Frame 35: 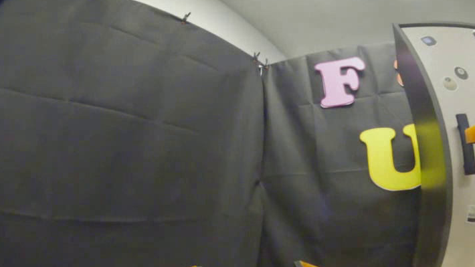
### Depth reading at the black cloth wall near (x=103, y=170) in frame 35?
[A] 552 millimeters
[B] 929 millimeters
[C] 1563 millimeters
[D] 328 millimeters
[A]

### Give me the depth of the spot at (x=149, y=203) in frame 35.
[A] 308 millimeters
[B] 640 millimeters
[B]

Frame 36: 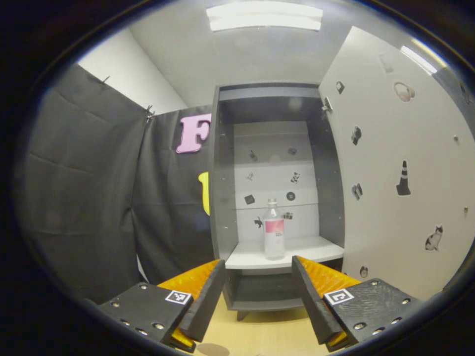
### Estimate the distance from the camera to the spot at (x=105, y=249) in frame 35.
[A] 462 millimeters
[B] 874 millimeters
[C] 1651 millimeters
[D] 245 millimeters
[A]

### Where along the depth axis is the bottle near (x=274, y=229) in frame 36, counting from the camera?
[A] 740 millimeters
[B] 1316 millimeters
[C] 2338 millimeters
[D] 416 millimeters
[D]

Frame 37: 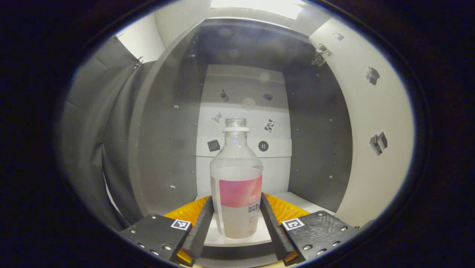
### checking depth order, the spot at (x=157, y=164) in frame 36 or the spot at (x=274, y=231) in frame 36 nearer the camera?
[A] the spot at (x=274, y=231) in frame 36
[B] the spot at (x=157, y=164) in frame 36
[A]

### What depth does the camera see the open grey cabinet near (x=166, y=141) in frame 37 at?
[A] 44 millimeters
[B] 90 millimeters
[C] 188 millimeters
[C]

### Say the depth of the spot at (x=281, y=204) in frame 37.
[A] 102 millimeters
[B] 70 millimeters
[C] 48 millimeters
[A]

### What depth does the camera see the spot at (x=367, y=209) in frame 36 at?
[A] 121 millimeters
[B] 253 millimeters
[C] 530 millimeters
[B]

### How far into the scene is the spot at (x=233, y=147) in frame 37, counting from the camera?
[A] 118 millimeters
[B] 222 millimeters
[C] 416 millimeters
[A]

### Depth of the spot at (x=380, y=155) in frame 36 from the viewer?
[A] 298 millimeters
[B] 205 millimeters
[B]

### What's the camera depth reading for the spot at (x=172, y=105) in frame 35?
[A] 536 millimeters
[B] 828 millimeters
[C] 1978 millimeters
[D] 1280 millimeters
[B]

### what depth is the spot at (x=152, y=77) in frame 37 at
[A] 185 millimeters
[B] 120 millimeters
[B]

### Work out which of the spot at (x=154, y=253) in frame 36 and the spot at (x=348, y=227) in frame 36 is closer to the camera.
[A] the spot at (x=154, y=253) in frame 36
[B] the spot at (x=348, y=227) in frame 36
[B]

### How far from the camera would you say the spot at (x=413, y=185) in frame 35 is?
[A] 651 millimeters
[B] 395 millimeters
[A]

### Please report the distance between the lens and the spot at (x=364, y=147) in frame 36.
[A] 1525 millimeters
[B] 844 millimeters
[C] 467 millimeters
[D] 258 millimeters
[D]

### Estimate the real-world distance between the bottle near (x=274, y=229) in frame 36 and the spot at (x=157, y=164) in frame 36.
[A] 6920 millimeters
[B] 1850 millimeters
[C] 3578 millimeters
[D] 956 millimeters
[D]

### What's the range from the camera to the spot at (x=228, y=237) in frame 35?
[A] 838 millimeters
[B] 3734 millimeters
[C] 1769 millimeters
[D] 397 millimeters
[A]

